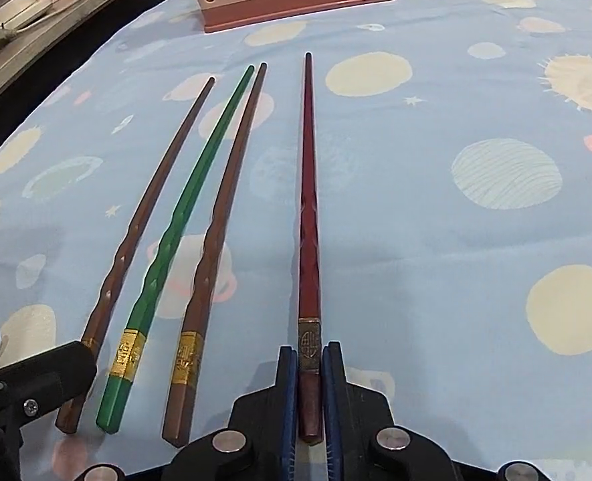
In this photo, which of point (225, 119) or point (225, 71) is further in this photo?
point (225, 71)

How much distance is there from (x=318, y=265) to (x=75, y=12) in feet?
1.620

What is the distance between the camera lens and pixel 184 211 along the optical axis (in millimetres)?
186

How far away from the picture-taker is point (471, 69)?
0.215 m

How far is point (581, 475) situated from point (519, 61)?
227mm

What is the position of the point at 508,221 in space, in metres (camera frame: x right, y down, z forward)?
(0.081, -0.008, 0.144)

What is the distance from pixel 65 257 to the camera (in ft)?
0.642

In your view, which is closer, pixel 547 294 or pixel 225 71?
pixel 547 294

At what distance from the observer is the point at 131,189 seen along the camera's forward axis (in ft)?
0.710

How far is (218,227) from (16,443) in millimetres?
117

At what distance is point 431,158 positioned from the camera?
0.574 ft

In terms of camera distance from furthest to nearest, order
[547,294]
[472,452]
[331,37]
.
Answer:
[331,37]
[547,294]
[472,452]

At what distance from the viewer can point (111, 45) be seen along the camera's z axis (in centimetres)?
43.4

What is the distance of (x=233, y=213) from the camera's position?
18.2 cm

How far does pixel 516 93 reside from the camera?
7.57 inches

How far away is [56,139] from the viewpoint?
297mm

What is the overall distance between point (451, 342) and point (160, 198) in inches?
6.04

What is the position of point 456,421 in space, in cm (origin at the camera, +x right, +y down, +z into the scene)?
(4.6, 5.2, 10.4)

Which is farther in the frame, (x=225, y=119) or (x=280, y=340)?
(x=225, y=119)

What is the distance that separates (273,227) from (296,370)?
0.074 m

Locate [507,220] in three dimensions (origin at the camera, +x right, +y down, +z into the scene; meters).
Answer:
(0.081, -0.008, 0.144)

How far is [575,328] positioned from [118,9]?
683mm

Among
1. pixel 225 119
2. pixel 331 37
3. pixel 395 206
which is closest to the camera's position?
pixel 395 206
